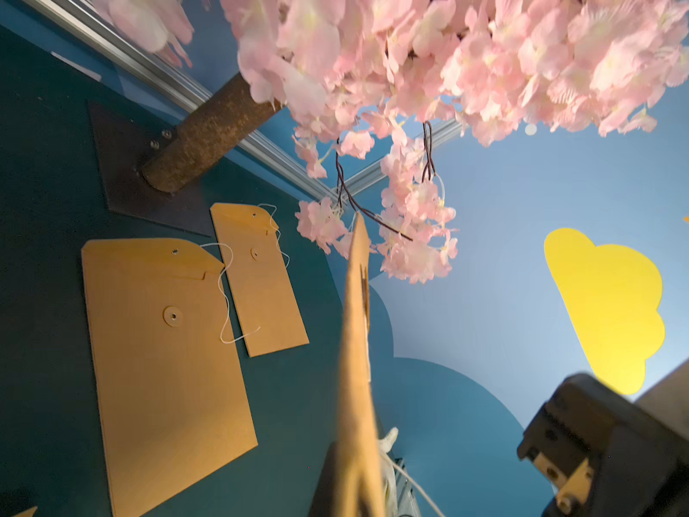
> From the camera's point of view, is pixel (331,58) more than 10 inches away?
no
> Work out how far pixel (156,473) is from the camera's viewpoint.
Its depth is about 10.0 inches.
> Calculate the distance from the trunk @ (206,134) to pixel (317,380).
About 16.3 inches, straight-line.
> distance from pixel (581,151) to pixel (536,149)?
The distance is about 3.4 inches.
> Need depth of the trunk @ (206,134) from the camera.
Its depth is about 13.4 inches.
